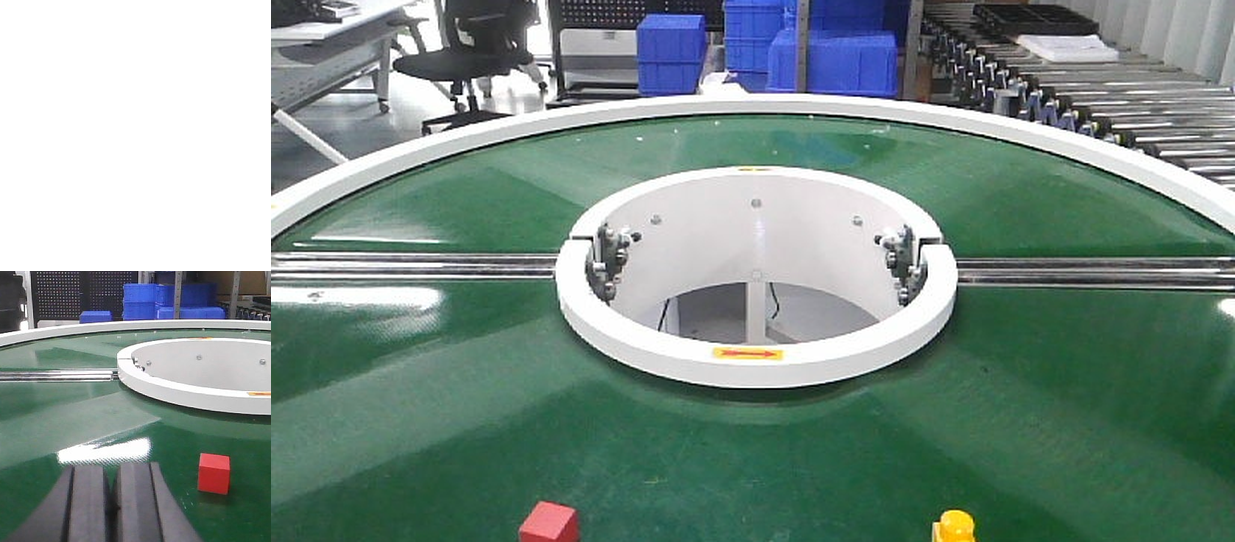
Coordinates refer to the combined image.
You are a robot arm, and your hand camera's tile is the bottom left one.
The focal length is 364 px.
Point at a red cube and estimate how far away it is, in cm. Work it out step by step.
Pixel: (214, 473)
Opposite edges: (212, 492), (216, 455)
Apparent size = √((216 − 212)² + (492 − 455)²) = 37 px
Real size ≈ 4.8 cm
Distance = focal length × real size / apparent size = 364 × 4.8 / 37 = 47.2 cm
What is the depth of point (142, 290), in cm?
349.8
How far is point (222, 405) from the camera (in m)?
0.679
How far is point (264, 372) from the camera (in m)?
1.148
